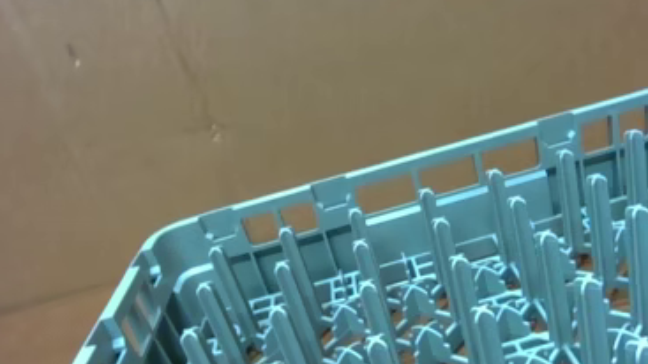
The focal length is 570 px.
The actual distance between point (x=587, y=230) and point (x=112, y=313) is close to 35.5 cm.
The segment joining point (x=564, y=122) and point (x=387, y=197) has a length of 17.0 cm.
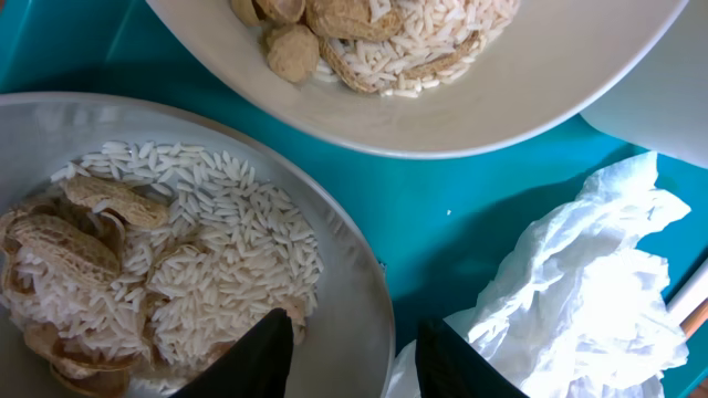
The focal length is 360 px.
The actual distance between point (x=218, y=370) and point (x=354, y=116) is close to 5.8 cm.
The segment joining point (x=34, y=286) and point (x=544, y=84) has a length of 13.9 cm.
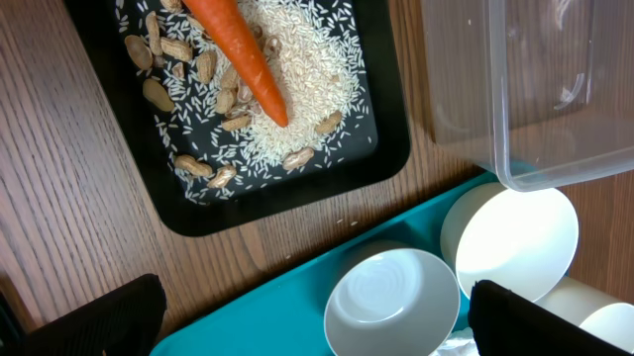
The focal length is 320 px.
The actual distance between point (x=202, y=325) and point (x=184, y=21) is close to 25.0 cm.
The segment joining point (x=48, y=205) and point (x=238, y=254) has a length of 14.8 cm.
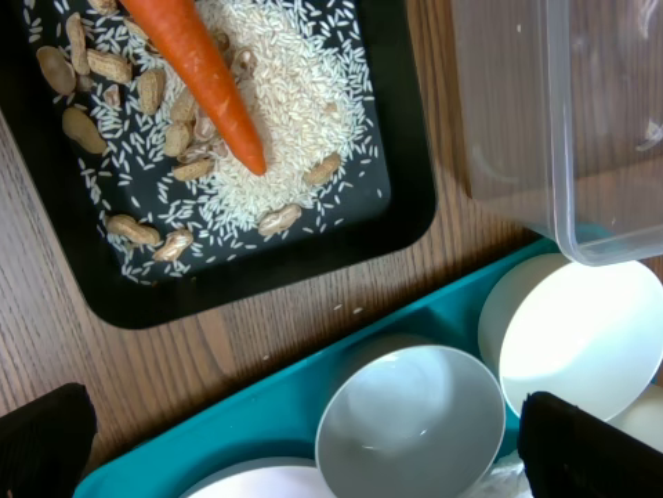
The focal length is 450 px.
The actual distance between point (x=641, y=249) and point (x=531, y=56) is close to 9.9 cm.
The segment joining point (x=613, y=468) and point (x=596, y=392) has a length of 28.7 cm.
